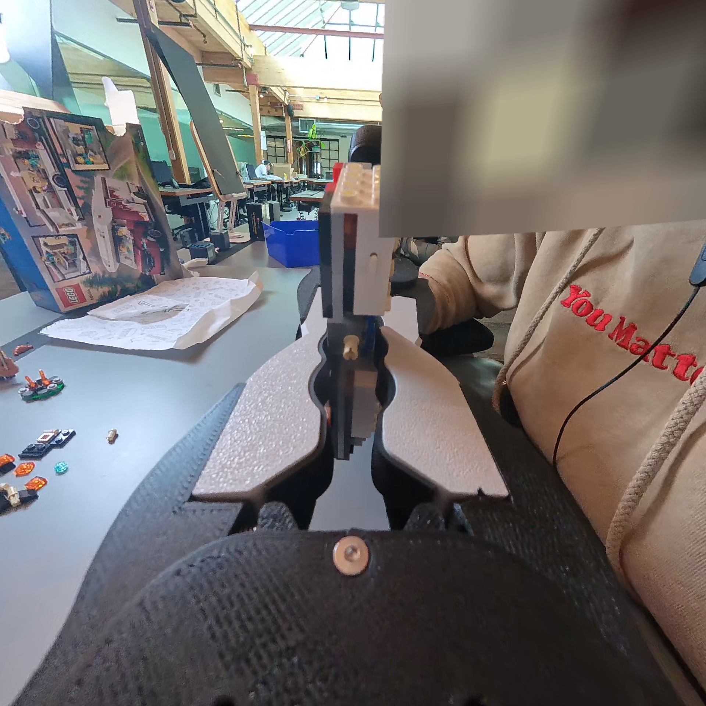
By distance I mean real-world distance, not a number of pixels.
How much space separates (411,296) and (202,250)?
802 mm

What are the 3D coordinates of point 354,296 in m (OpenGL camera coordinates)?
(0.001, 0.018, -0.093)

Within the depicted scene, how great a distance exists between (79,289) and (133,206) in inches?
6.64

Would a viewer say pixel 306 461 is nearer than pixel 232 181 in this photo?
Yes

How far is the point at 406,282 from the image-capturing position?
0.210m

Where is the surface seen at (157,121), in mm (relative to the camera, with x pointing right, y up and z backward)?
(-3015, 3577, -4578)

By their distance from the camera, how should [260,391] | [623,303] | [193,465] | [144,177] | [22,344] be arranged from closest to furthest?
1. [193,465]
2. [260,391]
3. [623,303]
4. [22,344]
5. [144,177]

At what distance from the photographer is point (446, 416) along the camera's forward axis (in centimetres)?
8.3

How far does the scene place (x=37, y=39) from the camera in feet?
1.451

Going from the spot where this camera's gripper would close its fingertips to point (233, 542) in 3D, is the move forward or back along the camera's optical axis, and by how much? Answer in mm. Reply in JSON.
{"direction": "back", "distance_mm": 93}

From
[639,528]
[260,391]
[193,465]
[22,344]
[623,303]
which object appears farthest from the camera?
[22,344]

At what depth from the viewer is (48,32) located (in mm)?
428

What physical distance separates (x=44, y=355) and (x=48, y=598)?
0.320 m

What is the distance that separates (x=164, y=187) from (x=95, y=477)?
150.05 inches

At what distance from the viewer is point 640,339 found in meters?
0.177

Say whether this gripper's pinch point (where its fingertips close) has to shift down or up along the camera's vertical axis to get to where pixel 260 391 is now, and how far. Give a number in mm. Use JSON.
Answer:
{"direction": "down", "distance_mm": 21}

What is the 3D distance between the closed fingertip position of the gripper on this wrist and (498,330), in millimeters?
460

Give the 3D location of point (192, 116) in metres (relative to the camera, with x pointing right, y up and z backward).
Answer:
(-0.510, 0.752, -0.942)

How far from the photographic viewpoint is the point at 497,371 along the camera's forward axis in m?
0.345

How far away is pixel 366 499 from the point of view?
21.8cm

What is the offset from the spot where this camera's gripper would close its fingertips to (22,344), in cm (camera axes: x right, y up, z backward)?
(-42.3, 0.2, -23.5)

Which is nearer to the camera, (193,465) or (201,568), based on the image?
(201,568)

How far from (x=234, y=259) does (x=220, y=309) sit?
54.9 centimetres

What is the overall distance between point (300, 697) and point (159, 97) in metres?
5.943

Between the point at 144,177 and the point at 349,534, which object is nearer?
the point at 349,534

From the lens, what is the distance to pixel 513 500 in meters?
0.062

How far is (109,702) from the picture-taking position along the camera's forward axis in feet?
0.118
